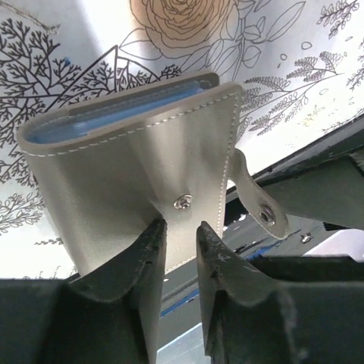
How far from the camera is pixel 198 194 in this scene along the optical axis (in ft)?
0.474

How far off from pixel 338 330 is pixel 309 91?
0.158m

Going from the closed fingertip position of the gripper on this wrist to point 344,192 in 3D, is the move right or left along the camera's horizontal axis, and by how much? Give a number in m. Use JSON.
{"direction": "right", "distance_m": 0.066}

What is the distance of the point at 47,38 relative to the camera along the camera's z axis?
0.092m

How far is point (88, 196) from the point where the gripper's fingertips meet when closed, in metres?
0.050

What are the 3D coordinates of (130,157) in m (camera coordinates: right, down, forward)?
(-0.017, -0.008, 0.110)

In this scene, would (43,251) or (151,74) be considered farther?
(43,251)

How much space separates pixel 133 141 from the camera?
4.19 inches

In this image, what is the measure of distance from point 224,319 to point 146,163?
67 millimetres

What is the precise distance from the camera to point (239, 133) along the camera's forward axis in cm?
16.1

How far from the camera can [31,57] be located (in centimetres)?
9.3

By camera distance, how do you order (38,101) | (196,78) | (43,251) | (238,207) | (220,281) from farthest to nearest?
(238,207) > (43,251) > (196,78) > (38,101) > (220,281)

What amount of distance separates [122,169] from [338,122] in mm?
153

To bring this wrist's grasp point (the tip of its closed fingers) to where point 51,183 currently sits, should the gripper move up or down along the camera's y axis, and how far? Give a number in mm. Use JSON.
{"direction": "up", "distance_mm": 20}

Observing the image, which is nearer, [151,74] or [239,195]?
[151,74]

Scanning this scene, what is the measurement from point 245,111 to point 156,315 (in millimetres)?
97

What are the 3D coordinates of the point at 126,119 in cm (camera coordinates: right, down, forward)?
(-1.8, -2.0, 10.4)

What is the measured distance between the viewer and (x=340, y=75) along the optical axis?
0.567ft

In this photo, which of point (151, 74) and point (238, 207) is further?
point (238, 207)

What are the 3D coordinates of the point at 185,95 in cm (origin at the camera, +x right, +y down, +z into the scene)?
(0.1, -3.1, 11.8)

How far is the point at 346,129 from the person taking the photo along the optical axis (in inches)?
8.37

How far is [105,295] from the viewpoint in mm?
66

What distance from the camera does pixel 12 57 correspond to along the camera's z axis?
0.297 feet

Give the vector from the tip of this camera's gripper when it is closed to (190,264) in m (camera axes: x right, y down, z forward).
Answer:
(0.007, 0.035, 0.069)

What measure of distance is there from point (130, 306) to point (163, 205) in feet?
0.232

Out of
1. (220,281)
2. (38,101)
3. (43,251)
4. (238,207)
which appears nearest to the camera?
(220,281)
